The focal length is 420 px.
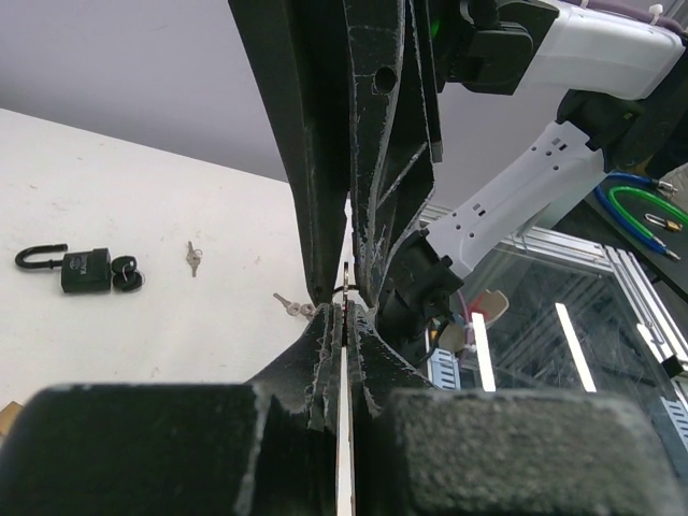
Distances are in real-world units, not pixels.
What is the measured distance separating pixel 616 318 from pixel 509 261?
8.20 inches

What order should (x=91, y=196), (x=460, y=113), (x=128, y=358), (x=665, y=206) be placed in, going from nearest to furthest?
(x=128, y=358), (x=91, y=196), (x=460, y=113), (x=665, y=206)

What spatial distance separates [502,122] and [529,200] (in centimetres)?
33.3

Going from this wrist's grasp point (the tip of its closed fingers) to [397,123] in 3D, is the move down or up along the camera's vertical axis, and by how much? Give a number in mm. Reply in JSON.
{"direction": "up", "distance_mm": 76}

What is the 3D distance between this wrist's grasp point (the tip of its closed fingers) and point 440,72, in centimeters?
18.0

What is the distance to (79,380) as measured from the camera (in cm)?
42.7

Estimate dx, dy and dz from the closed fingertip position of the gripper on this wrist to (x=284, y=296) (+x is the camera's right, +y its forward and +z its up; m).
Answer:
(-0.081, 0.422, -0.028)

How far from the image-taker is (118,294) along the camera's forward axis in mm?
507

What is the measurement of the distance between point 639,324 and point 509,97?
460 mm

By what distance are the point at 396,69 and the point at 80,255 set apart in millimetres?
491

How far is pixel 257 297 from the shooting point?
55.8 centimetres

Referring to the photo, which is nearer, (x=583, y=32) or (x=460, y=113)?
(x=583, y=32)

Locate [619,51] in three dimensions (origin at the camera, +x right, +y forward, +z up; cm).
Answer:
(21.4, 32.4, 16.4)

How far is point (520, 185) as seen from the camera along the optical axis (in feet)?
1.460

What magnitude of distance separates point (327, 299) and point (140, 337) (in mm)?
397

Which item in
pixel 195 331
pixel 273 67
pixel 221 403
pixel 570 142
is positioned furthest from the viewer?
pixel 195 331

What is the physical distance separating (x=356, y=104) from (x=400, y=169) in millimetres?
39

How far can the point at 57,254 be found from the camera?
0.522 metres

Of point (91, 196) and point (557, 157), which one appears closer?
point (557, 157)

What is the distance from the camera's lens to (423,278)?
47.8cm

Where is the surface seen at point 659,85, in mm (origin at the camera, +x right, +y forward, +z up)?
(276, 366, 155)

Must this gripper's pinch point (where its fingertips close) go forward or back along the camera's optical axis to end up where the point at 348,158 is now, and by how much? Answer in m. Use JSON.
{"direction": "forward", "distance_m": 0.034}

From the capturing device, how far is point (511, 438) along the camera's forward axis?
0.031m

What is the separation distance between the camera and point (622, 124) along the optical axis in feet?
1.270

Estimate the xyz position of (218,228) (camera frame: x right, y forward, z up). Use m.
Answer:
(-0.187, 0.627, 0.050)

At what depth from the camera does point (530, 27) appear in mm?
263
